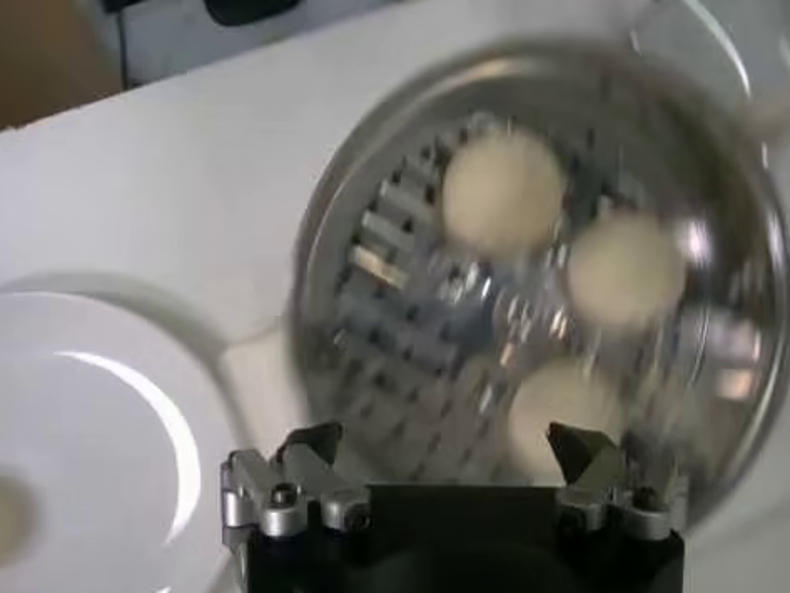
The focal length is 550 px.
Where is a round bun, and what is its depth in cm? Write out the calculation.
Pixel: (505, 181)
Edges: (504, 132), (504, 258)
Apparent size = 258 - 132 = 126 px
Physical size: about 8.0 cm
Distance from the camera = focal length * physical size / apparent size = 550 * 8.0 / 126 = 34.9 cm
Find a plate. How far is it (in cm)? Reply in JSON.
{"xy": [44, 391], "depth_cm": 44.9}
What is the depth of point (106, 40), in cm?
92.0
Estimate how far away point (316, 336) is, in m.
0.31
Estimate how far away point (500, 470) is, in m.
0.36
